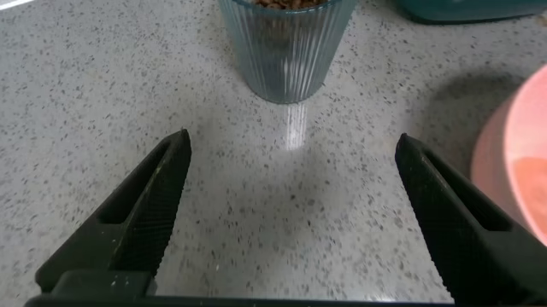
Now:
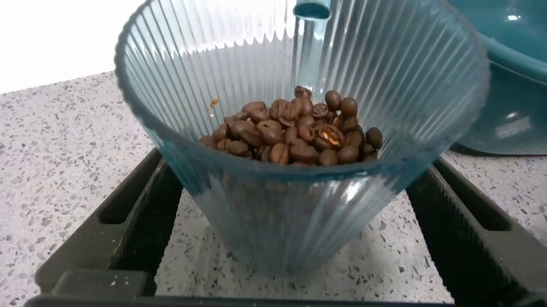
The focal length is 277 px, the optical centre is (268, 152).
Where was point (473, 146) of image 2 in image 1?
[424, 16]
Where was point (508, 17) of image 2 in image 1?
out of view
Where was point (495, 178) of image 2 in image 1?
[436, 40]
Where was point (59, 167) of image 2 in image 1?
[140, 41]
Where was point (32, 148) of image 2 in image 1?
[117, 29]
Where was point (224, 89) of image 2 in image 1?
out of view
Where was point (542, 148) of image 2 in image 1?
[466, 15]
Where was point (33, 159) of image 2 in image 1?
[121, 36]
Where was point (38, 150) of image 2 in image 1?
[121, 30]
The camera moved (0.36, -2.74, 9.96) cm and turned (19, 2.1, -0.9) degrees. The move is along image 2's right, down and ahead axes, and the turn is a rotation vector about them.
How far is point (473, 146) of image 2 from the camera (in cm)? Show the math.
In image 1: (424, 16)
Lens distortion: small
Corrected for the turn = (424, 16) rotated by (-19, -2.1, 0.9) degrees = (398, 121)
Parallax in x = 398 − 473 = -75 px
Pixels from centre = 398 − 268 = 130 px
Depth = (focal length × move right − pixels from centre × move ahead) ÷ parallax = (277 × 0.36 − 130 × 9.96) ÷ (-75) = (99.72 − 1294.8) ÷ (-75) = -1195.08 ÷ (-75) = 15.9 cm
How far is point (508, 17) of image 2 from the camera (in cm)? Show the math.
In image 1: out of view, so can't triangulate
Depth by eye ≈ 24.2 cm
